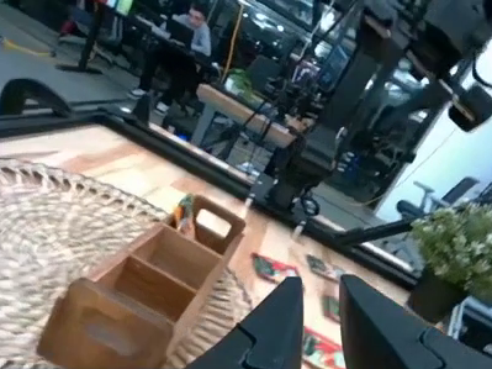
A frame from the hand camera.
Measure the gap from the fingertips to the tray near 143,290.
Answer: 25cm
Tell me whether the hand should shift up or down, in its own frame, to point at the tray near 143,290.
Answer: down
